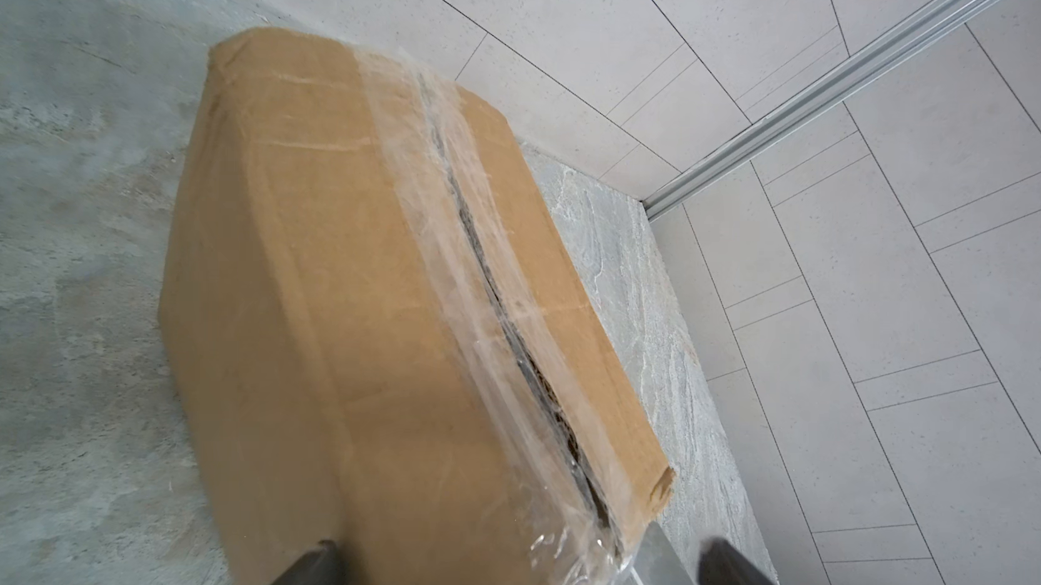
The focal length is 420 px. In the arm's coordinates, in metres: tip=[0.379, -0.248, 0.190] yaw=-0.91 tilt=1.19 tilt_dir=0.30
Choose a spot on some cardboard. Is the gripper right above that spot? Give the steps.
Cardboard: pixel (346, 425)
Going straight down, the gripper lands at: (501, 565)
Offset right in the image ≈ -0.040 m
Offset up in the image ≈ 0.023 m
Image right, in the arm's axes = (cos(yaw), sin(yaw)) = (cos(-0.91), sin(-0.91)) = (0.614, -0.790)
Image up, in the arm's axes = (-sin(yaw), cos(yaw)) = (0.790, 0.614)
Move = offset right × image right + offset up × image up = -0.040 × (0.614, -0.790) + 0.023 × (0.790, 0.614) = (-0.006, 0.046) m
New position = tip + move = (0.379, -0.248) + (-0.006, 0.046) = (0.373, -0.202) m
Length of the move = √((-0.006)² + 0.046²) = 0.046 m
Lined up (within 0.02 m)? 0.046 ≥ 0.02, so no
